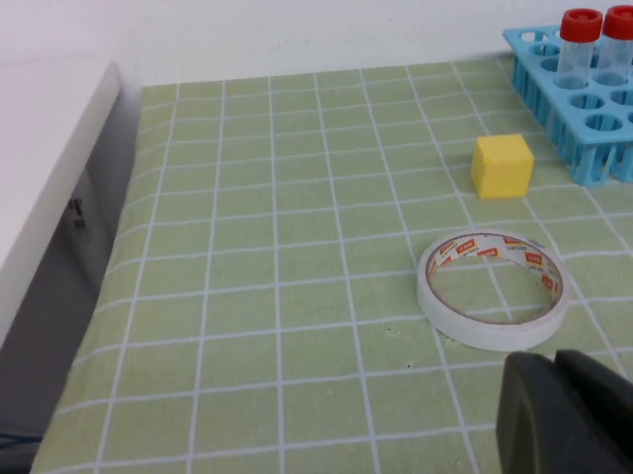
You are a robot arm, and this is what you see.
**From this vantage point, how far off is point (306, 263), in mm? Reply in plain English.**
The distance from the camera to point (306, 263) is 438 mm.

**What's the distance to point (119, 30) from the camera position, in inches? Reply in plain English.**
The range from the camera to point (119, 30) is 25.3 in.

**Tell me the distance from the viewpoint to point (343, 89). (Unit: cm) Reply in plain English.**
The camera is separated from point (343, 89) by 64.7 cm.

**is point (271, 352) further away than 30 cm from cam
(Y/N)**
Y

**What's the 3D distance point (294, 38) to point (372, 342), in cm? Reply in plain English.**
Taking depth into account, point (294, 38) and point (372, 342) are 40.3 cm apart.

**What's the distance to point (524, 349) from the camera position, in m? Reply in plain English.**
Point (524, 349) appears at a camera distance of 0.363 m.

